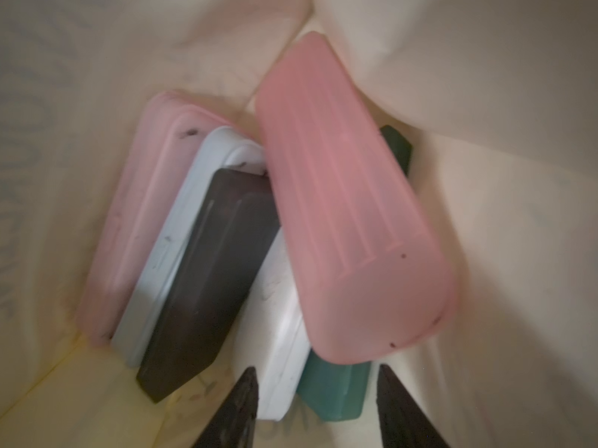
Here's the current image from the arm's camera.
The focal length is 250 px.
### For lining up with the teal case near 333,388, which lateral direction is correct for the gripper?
Right

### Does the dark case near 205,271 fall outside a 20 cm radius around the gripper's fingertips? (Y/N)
N

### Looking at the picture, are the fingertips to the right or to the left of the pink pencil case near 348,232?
Left

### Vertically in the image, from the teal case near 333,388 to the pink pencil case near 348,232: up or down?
Up

